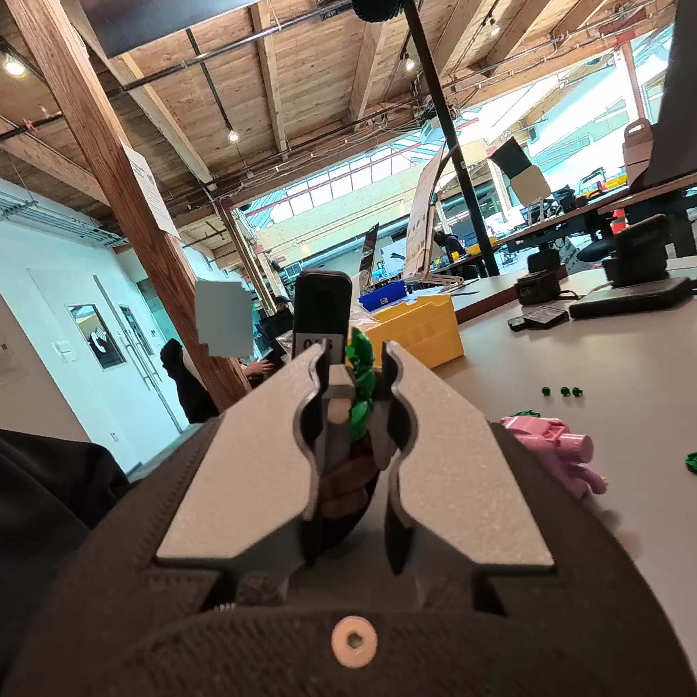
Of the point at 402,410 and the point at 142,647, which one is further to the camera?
the point at 402,410

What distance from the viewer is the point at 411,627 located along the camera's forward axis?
0.158 ft

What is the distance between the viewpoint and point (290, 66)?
14.880 feet

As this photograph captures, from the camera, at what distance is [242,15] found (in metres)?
3.639

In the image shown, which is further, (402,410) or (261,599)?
(402,410)

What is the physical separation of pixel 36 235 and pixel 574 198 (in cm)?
522.9

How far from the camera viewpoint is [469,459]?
0.080 meters

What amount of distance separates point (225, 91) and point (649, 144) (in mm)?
4244

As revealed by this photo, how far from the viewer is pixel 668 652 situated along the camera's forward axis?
4.8 cm

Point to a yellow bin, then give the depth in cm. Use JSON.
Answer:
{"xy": [419, 331], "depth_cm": 60.5}

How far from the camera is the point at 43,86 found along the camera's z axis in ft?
11.228

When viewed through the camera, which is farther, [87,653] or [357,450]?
[357,450]

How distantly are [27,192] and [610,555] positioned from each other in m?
5.757

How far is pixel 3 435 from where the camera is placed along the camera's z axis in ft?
1.191

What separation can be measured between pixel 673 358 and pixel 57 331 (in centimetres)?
494.5

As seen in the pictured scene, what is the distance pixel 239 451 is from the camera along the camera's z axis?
0.083 metres

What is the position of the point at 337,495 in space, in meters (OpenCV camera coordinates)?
(-0.007, 0.100, 0.247)

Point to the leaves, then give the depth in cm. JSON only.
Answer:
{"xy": [360, 385], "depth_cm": 16.1}

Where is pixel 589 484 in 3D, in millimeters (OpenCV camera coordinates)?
(137, 79, 208)
